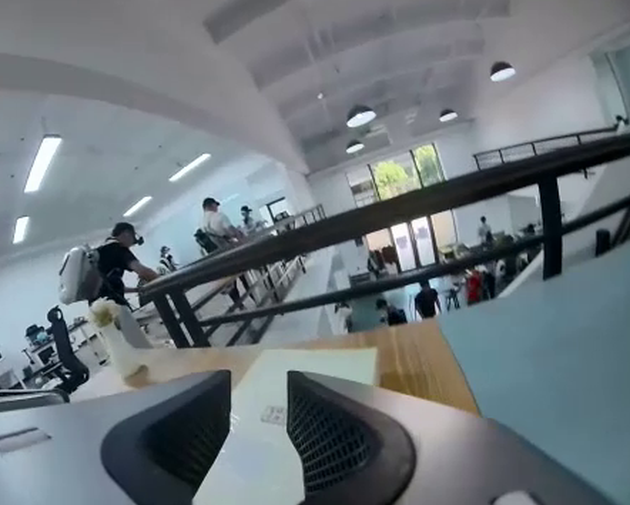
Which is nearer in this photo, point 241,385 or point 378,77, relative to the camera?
point 241,385

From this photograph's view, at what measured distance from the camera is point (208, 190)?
5.133m

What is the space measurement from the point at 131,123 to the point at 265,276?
3.522 m

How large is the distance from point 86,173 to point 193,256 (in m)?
3.391

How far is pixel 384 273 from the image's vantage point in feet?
23.890

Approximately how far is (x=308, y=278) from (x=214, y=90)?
264.4 centimetres

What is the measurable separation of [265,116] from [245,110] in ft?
3.371

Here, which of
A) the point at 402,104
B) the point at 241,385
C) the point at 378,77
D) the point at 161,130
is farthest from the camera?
the point at 402,104

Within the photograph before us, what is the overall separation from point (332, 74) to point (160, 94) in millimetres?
4013

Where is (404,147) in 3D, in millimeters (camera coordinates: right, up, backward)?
(2658, 2983, -6019)

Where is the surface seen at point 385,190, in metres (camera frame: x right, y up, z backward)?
(2.158, 1.849, -6.546)

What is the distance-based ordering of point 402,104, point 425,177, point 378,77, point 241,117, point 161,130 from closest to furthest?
point 241,117 → point 161,130 → point 378,77 → point 402,104 → point 425,177

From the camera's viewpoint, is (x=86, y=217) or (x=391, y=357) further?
(x=86, y=217)

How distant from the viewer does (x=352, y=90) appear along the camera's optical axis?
4572mm

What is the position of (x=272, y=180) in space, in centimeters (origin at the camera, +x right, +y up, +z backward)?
(-112.5, 204.4, -587.9)

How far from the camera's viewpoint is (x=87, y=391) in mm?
438

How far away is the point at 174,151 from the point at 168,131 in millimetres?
921

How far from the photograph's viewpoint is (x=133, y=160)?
3453 millimetres

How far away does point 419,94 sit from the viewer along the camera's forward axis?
515.9cm

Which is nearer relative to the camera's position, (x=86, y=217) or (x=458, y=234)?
(x=86, y=217)

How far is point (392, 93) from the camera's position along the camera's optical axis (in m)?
5.162

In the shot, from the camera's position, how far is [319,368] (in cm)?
36.0

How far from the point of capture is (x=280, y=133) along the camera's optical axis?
13.523 ft
